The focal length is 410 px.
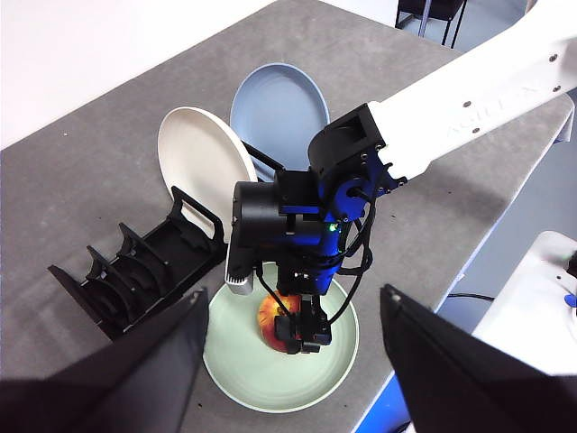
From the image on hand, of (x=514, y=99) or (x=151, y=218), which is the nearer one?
(x=514, y=99)

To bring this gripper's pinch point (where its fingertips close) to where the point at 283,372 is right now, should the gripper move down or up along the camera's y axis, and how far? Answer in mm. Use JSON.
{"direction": "down", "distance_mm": 165}

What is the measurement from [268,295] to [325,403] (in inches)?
5.92

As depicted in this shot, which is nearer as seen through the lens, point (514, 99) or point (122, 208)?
point (514, 99)

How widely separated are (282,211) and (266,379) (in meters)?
0.252

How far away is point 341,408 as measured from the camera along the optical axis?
0.488 meters

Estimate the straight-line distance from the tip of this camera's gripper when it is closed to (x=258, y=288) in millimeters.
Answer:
458

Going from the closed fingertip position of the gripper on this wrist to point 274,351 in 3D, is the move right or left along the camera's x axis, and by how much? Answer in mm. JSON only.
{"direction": "left", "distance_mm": 26}

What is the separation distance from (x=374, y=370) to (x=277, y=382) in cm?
12.2

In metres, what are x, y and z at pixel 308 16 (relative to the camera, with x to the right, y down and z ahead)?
(0.035, -0.515, 1.056)

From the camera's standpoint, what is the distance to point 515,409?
0.224 feet

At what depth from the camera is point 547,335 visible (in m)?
0.537

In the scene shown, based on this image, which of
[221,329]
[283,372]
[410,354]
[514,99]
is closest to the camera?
[410,354]

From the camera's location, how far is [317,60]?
36.76 inches

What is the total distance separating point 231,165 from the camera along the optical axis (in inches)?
21.88

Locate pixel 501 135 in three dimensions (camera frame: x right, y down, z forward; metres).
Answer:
(0.387, -0.153, 0.771)

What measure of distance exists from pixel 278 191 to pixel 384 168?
0.095 m

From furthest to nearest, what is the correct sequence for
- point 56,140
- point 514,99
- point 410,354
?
1. point 56,140
2. point 514,99
3. point 410,354

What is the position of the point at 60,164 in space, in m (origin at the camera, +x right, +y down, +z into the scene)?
(-0.427, -0.096, 0.750)

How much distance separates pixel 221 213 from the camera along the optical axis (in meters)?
0.603

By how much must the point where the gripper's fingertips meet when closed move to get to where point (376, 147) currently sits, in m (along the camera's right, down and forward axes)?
(0.065, -0.083, 0.193)

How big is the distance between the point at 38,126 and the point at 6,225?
247mm

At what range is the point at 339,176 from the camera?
0.339m

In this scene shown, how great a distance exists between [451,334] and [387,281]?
0.507m

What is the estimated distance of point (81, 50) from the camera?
801mm

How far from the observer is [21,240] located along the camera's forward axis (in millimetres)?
647
